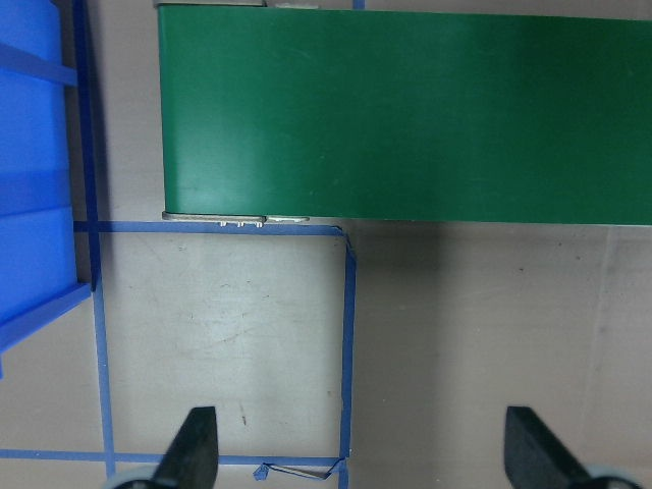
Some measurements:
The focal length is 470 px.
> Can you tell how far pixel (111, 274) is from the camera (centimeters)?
~44.8 centimeters.
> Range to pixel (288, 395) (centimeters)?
~47.0 centimeters.
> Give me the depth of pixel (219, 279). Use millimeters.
~449 millimeters.
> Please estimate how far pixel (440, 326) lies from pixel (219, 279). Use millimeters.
~217 millimeters.
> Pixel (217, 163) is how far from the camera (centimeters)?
~35.9 centimeters.
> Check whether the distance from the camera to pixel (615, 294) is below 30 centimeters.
Nope.
